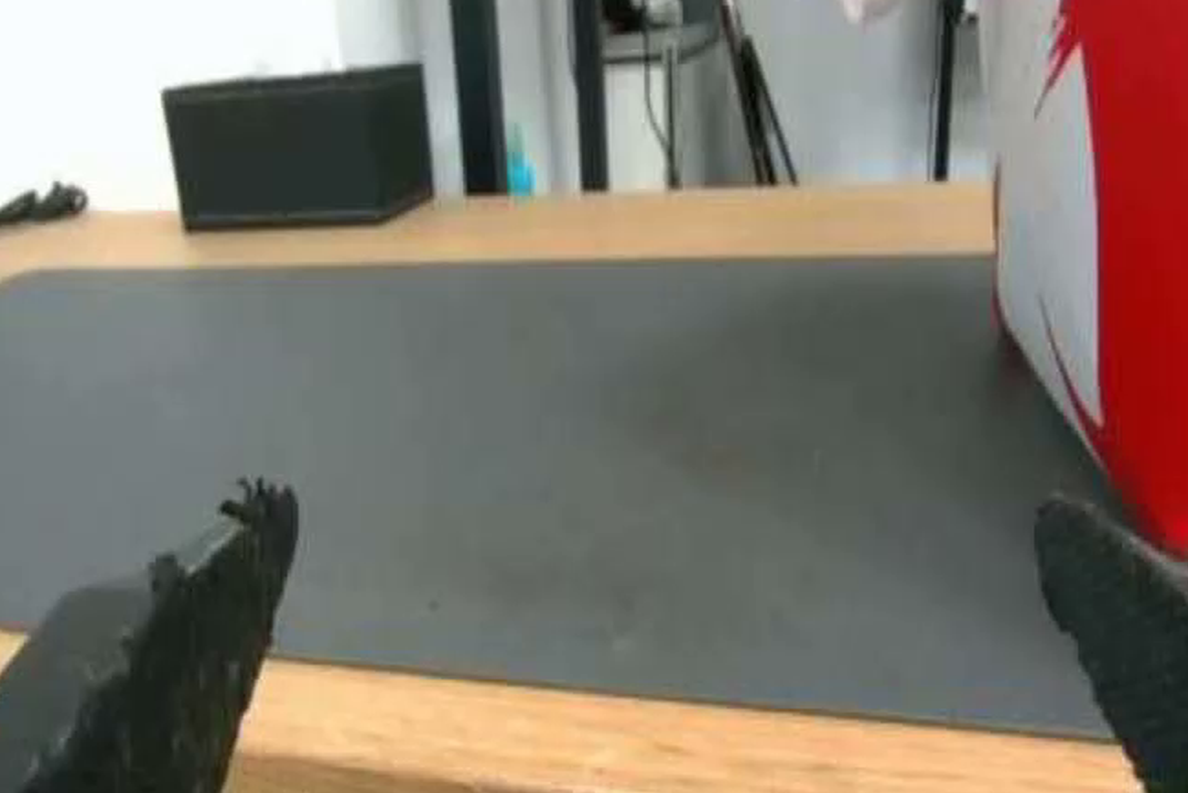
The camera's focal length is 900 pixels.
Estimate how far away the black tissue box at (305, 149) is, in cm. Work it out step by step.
Physical size ≈ 22.9 cm
Endpoints: (172, 162), (427, 139)
Size in the image = sqrt((427 - 172)^2 + (162 - 139)^2) = 256 px
Depth = focal length * physical size / size in the image = 900 * 22.9 / 256 = 80.5 cm
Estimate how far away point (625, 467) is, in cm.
35.2
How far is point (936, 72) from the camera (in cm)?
257.2
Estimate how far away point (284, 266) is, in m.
0.679
